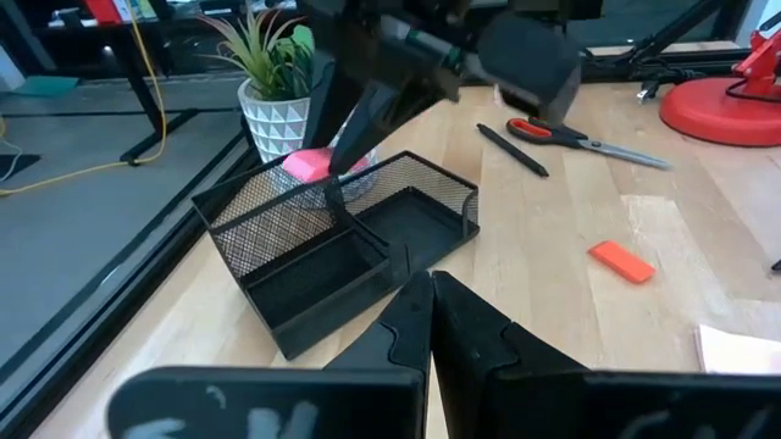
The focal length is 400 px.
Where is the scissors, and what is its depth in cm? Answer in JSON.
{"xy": [530, 129], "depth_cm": 51.0}
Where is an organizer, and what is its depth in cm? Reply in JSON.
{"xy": [323, 243], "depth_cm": 33.0}
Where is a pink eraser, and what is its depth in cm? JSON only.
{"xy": [308, 162], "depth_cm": 21.0}
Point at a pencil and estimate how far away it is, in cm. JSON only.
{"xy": [486, 132], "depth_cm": 52.3}
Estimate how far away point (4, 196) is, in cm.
233.2
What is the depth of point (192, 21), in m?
1.89
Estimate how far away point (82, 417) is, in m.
0.27
